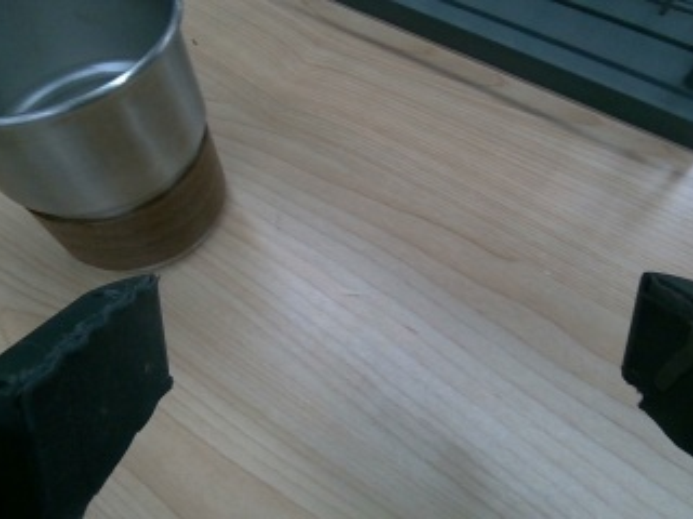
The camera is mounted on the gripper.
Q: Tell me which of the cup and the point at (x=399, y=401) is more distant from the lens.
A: the point at (x=399, y=401)
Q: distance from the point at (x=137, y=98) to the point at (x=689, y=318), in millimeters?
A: 127 millimeters
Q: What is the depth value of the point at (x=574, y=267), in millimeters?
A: 182 millimeters
